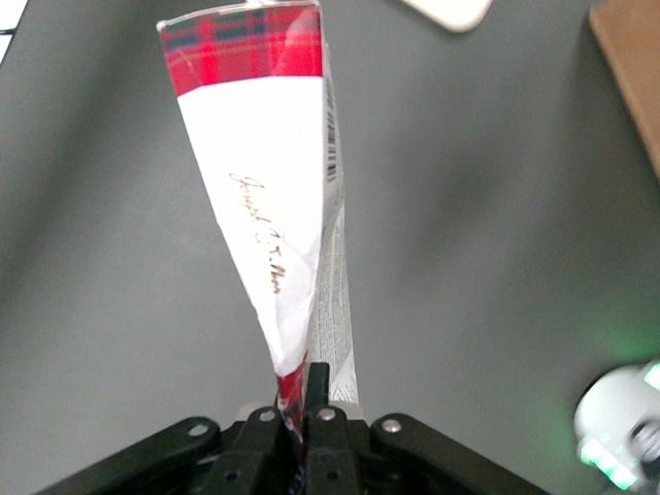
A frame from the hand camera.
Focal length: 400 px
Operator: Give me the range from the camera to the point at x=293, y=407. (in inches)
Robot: 4.8
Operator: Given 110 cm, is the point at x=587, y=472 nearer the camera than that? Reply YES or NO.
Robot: YES
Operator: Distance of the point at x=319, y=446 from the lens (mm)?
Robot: 98
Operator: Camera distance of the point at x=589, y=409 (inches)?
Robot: 23.9
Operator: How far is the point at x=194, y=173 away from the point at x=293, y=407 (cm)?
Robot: 46.8
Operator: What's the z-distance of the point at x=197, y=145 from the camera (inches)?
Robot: 4.3
